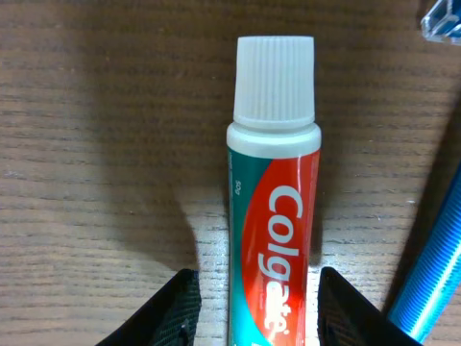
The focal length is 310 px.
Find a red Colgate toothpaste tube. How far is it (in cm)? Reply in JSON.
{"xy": [274, 131], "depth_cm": 6.6}
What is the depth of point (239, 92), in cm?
6.7
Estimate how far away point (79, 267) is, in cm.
9.8
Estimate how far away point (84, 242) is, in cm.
9.5
